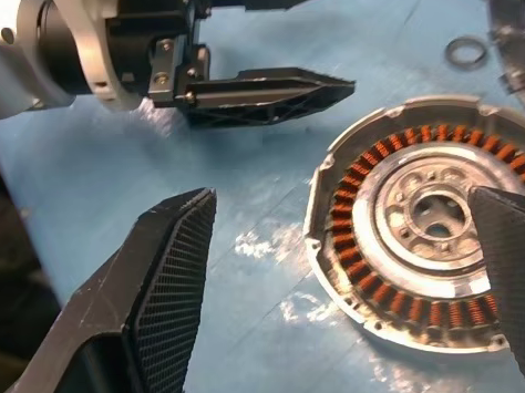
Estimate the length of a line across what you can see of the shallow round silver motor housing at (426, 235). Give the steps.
Real size ~ 9.4 cm
Endpoints: (360, 324), (517, 114)
Size in pixels = sqrt((517 - 360)**2 + (324 - 114)**2) = 262 px
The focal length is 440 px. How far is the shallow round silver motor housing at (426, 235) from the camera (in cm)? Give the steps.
Depth = focal length * real size / size in pixels = 440 * 9.4 / 262 = 15.8 cm
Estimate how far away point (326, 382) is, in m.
0.162
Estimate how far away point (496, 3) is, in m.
0.140
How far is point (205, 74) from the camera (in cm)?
19.9
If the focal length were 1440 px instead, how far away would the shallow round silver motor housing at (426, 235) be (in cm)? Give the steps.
Depth = focal length * real size / size in pixels = 1440 * 9.4 / 262 = 51.7 cm
